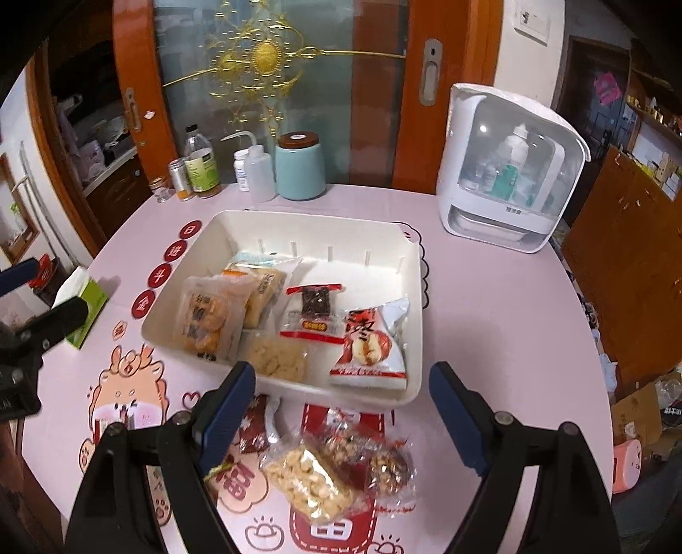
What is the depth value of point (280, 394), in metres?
about 0.261 m

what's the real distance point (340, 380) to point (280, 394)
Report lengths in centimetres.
about 7.2 cm

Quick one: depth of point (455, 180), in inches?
about 15.2 in

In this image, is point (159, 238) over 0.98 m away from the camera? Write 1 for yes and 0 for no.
0

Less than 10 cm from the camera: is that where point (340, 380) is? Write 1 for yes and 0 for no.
0

